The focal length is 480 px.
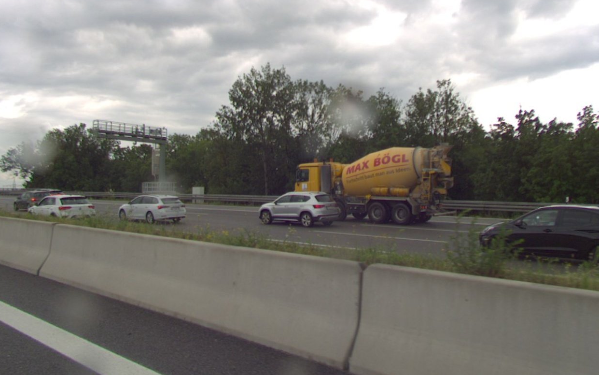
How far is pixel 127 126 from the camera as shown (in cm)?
5086

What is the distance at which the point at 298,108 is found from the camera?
69.2 m

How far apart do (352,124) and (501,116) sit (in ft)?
61.3

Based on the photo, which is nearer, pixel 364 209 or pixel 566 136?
pixel 364 209

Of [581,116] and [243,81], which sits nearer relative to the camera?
[581,116]

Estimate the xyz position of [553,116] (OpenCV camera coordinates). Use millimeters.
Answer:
(31025, -8417, 59129)

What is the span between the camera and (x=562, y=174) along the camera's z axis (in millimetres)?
53524

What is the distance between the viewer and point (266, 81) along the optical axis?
7204cm

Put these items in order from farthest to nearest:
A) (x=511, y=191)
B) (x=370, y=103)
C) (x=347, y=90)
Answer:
1. (x=347, y=90)
2. (x=370, y=103)
3. (x=511, y=191)

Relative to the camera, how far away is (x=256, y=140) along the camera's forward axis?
7657 cm

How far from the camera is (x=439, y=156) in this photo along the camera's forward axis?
22.5 metres

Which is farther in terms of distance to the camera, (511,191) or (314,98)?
(314,98)

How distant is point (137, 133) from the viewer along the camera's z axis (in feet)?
170

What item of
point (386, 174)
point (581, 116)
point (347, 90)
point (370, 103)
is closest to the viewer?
point (386, 174)

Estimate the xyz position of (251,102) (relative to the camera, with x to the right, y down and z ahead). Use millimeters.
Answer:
(-6789, -11834, 68309)

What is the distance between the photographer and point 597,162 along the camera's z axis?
50244 mm

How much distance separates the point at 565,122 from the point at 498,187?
1081 centimetres

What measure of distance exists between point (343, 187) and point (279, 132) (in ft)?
135

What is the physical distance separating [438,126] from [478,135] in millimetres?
6702

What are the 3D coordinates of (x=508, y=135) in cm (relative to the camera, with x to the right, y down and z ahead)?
(2600, -631, 6027)

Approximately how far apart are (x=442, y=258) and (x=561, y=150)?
45725 mm

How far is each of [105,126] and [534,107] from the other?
51.1m

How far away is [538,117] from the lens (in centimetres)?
6085
